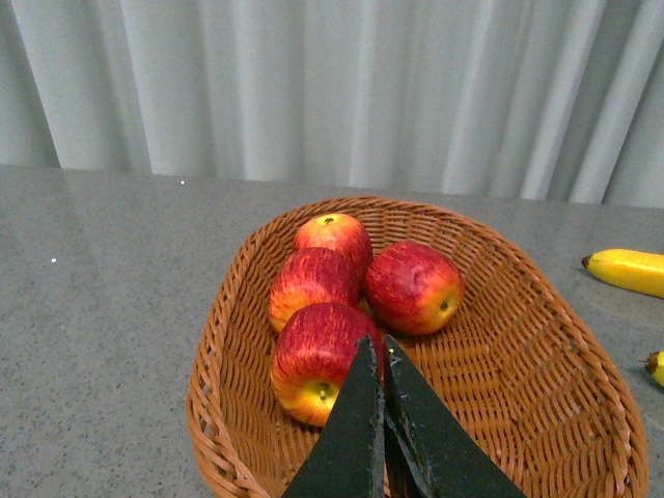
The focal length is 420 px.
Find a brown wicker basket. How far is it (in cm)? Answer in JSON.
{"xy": [517, 367], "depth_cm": 28.5}
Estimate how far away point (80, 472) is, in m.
0.237
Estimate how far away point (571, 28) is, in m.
0.511
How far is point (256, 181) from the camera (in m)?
0.638
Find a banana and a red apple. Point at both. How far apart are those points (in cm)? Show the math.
Banana: at (633, 270), depth ≈ 40.5 cm
Red apple: at (314, 275), depth ≈ 28.4 cm
Difference across the image ≈ 31.0 cm
Depth difference = 40.5 − 28.4 = 12.1 cm
Total distance = √(difference across the image² + depth difference²) = √(31.0² + 12.1²) = 33.3 cm
